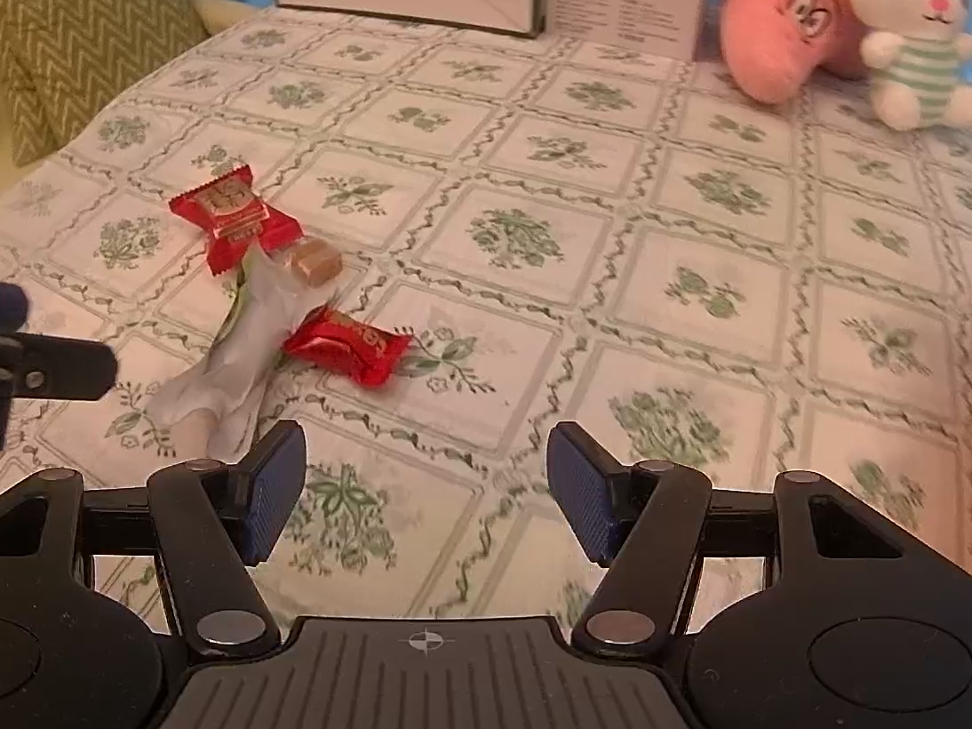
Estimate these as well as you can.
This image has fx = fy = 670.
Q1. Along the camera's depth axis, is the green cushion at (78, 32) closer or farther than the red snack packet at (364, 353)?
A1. Farther

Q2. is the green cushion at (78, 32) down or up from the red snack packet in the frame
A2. Up

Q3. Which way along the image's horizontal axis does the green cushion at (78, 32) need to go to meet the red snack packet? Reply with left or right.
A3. Right

